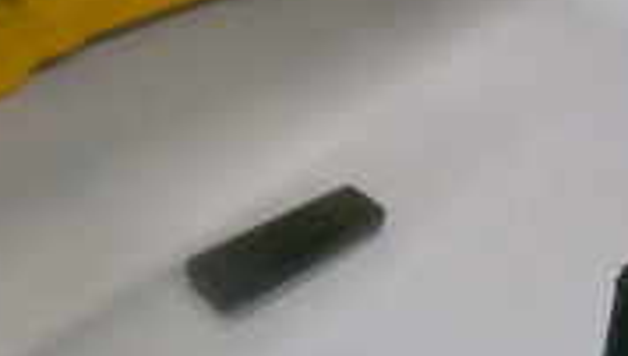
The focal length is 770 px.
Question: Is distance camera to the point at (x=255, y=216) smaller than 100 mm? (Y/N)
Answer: N.

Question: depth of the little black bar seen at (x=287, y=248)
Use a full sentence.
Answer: From the viewpoint of this photo, the little black bar seen at (x=287, y=248) is 212 mm away.

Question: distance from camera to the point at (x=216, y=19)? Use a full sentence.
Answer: The point at (x=216, y=19) has a depth from the camera of 319 mm.

